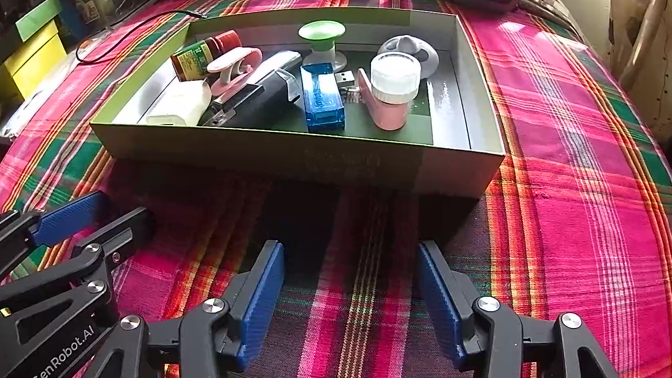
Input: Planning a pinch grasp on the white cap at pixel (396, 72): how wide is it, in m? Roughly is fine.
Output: around 0.03 m
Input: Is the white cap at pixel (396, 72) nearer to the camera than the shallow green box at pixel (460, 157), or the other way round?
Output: the shallow green box
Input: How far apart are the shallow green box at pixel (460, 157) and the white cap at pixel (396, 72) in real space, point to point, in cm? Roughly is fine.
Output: around 6 cm
